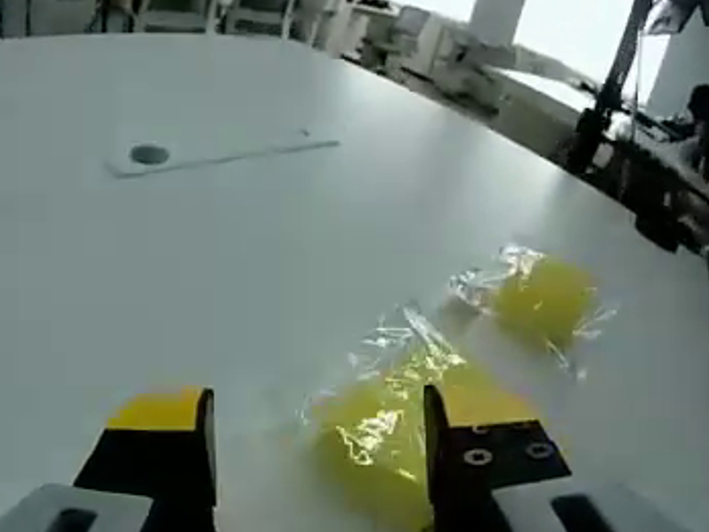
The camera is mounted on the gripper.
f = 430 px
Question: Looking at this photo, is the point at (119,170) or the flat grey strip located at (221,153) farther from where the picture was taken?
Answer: The flat grey strip located at (221,153) is farther.

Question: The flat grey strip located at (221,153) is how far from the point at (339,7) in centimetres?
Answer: 349.2 cm

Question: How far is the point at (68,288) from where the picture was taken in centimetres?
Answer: About 22.8 cm.

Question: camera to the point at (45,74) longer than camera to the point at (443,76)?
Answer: No

